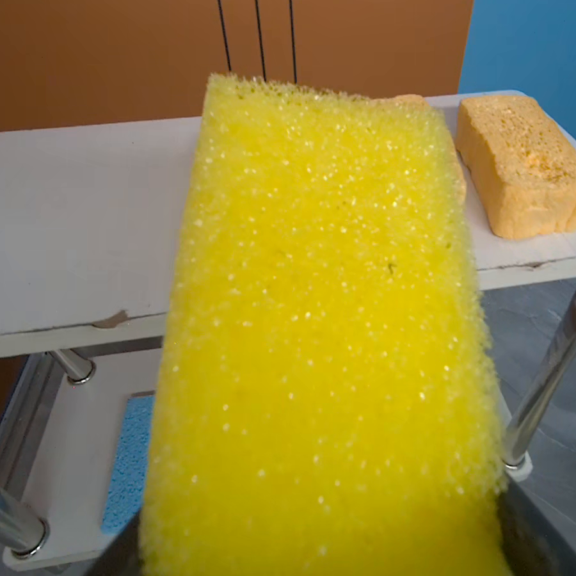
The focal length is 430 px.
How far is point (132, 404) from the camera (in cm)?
46.8
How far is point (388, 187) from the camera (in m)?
0.108
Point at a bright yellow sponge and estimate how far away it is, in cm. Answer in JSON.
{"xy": [325, 470], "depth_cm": 7.4}
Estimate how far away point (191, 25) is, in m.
0.451
